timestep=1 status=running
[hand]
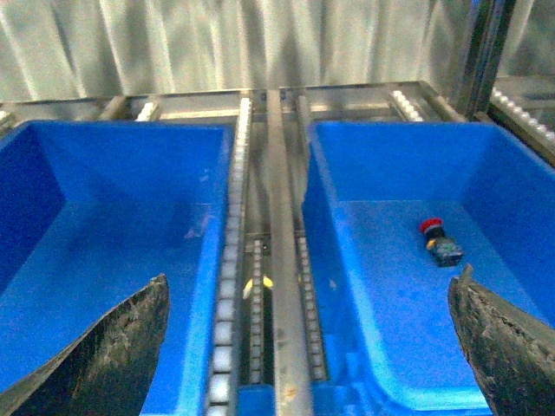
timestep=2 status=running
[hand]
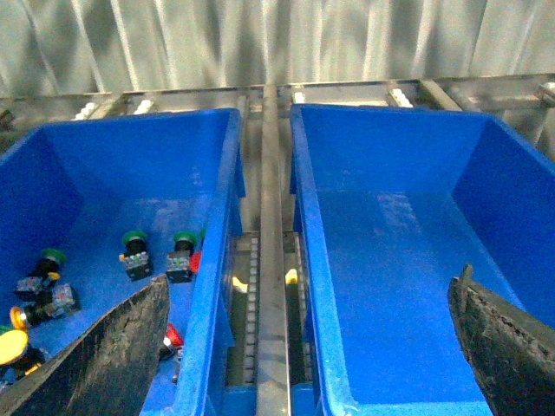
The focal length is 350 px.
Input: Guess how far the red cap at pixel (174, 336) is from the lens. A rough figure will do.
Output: 431 mm from the camera.
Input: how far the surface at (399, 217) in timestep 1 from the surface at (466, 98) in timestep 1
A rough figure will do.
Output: The distance is about 479 mm.
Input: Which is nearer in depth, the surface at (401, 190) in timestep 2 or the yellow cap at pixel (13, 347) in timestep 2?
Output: The yellow cap at pixel (13, 347) in timestep 2 is closer.
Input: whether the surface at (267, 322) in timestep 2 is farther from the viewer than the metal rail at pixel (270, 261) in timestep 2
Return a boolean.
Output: false
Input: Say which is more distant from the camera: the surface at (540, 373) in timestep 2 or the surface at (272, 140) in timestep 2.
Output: It's the surface at (272, 140) in timestep 2.
